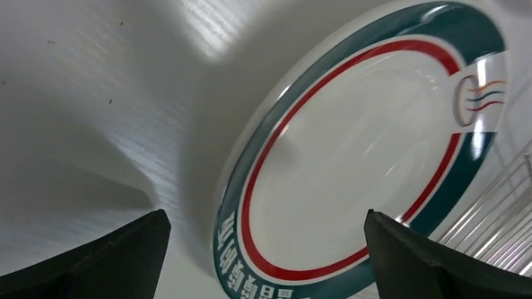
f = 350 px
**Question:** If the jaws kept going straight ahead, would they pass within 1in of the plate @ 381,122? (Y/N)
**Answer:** N

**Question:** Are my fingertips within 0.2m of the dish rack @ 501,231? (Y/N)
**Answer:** N

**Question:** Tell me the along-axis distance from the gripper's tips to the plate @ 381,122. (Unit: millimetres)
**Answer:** 65mm

